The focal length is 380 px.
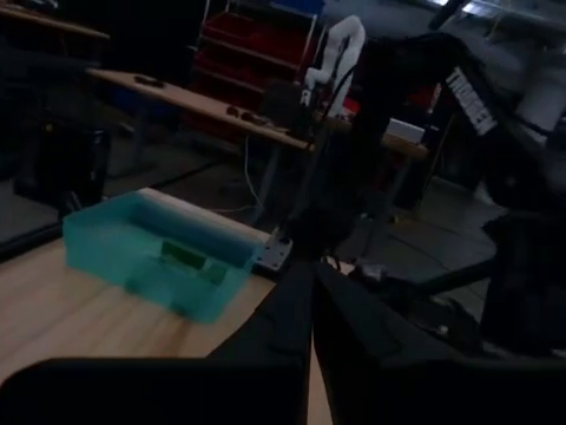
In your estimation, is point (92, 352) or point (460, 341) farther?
point (460, 341)

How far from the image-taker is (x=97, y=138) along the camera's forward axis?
2.242 m

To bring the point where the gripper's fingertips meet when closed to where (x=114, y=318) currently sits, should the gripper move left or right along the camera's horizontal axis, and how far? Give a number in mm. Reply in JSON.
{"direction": "left", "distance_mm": 220}

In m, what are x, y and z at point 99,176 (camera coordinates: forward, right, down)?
(2.365, -1.147, -0.224)

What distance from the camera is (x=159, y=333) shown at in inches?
18.68

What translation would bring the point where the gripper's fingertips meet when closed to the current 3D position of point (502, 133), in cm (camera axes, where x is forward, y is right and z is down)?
(27.9, 21.5, -10.0)

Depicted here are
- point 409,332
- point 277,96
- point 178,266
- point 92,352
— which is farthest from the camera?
point 277,96

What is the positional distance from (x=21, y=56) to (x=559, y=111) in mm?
5437

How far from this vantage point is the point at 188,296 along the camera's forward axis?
511mm

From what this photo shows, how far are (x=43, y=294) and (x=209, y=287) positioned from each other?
0.207m

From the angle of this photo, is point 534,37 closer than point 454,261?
No

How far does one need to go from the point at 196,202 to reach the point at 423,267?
6.588 feet

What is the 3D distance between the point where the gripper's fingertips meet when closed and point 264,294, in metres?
0.532

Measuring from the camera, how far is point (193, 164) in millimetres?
3766

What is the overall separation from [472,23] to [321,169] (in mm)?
3124

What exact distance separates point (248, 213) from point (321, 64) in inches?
49.48

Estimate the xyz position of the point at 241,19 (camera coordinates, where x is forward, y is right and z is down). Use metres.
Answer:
(3.666, -0.405, -1.853)

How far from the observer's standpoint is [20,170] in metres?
2.350

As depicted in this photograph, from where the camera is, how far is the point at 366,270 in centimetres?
77.9

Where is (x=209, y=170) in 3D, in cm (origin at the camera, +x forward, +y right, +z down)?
(375.6, -72.7, -41.1)

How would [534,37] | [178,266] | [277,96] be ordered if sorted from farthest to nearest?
[534,37]
[277,96]
[178,266]

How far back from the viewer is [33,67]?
304.9cm

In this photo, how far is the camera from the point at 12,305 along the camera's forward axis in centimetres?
44.0

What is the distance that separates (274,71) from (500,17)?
2612mm

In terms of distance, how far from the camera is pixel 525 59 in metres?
4.334

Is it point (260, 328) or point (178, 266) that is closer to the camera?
point (260, 328)

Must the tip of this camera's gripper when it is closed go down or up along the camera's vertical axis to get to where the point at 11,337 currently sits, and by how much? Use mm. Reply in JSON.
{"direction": "down", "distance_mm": 113}
